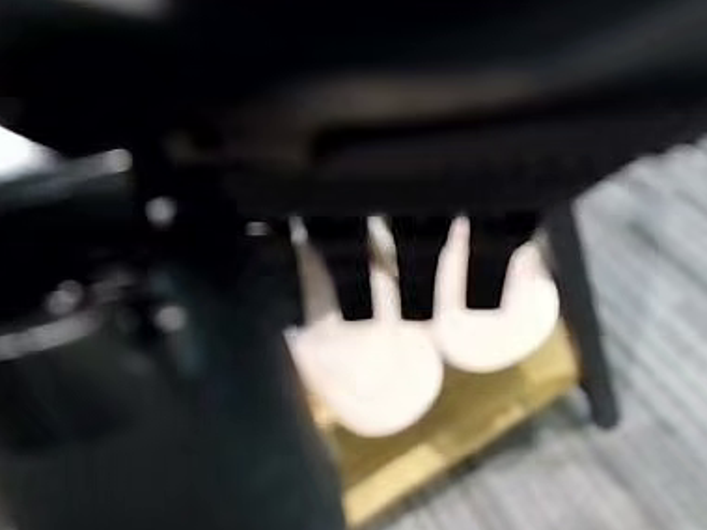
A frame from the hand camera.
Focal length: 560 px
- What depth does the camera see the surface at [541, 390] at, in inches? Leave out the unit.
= 20.3
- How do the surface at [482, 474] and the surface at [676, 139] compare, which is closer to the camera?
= surface at [676, 139]
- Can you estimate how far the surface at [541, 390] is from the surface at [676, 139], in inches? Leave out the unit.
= 19.7
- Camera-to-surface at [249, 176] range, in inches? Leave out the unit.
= 2.5
